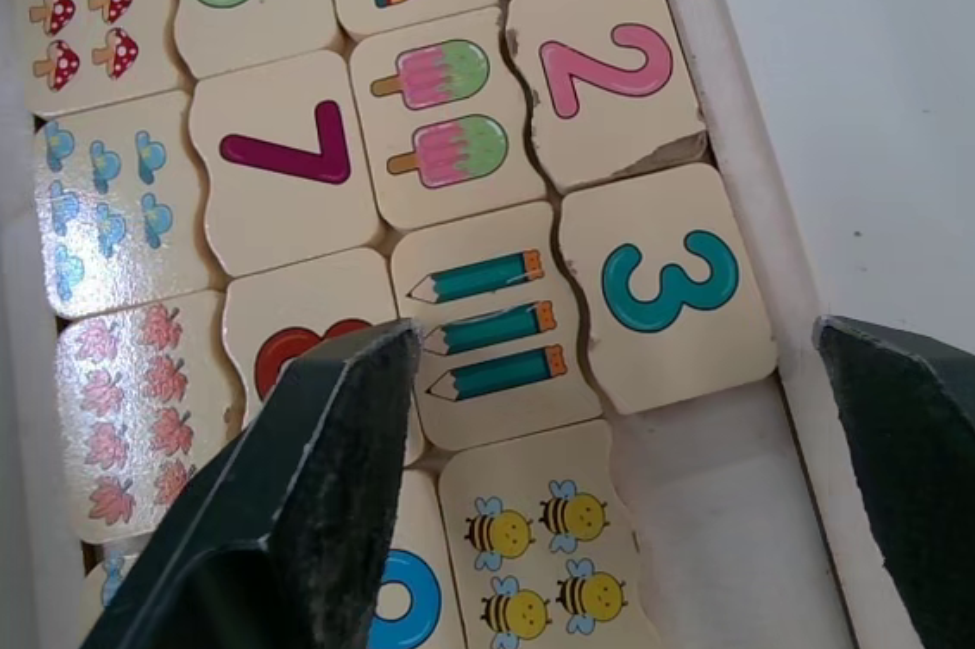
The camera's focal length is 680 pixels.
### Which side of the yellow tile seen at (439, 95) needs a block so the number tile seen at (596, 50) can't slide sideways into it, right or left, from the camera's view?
right

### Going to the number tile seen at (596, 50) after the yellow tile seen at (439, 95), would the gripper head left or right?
right

